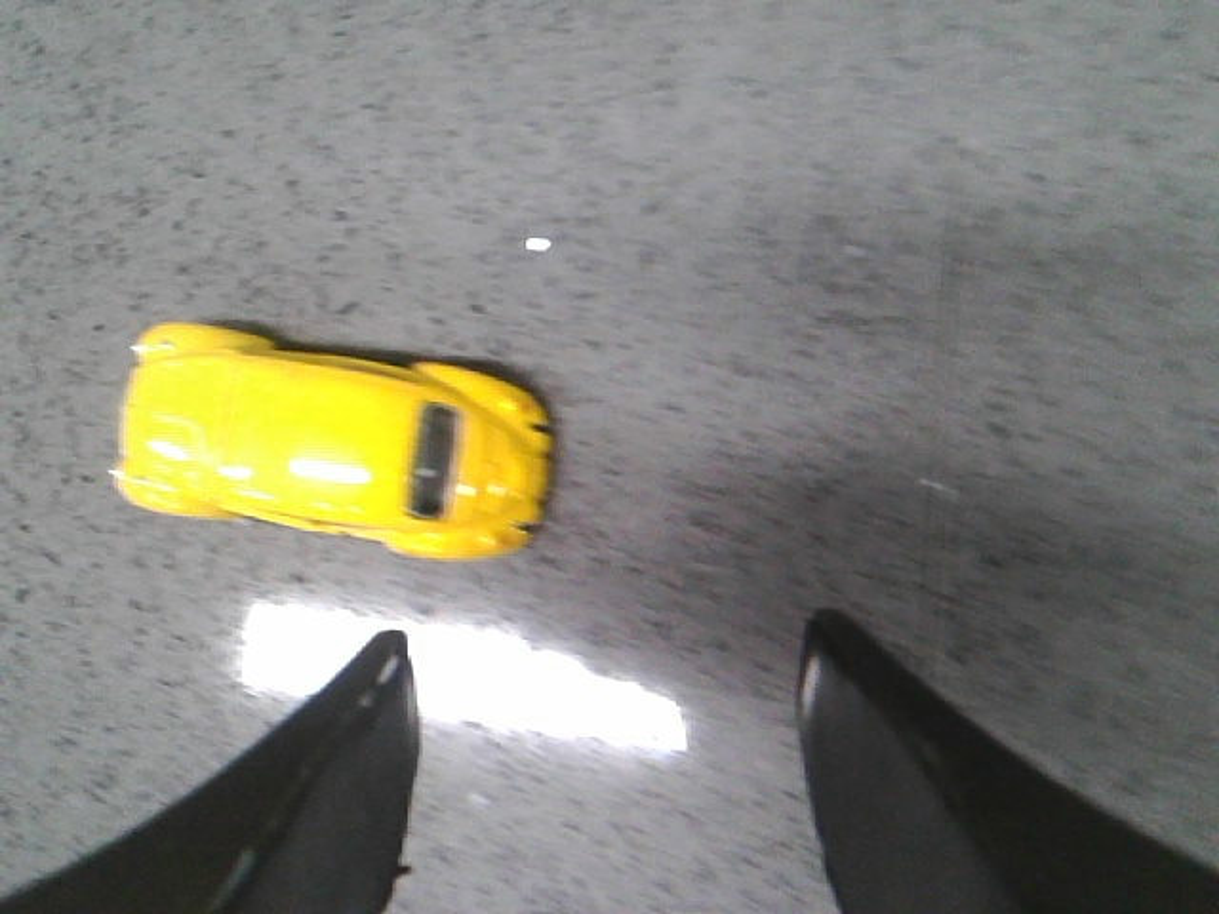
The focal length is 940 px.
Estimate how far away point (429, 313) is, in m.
0.251
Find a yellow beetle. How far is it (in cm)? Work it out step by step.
Position in the image: (421, 457)
Edge pixels: (124, 409), (545, 478)
Size in pixels = √((545 − 124)² + (478 − 409)²) = 427 px
Real size ≈ 10.3 cm
Depth = focal length × real size / size in pixels = 940 × 10.3 / 427 = 22.7 cm
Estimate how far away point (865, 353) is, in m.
0.237
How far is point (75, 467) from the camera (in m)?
0.257
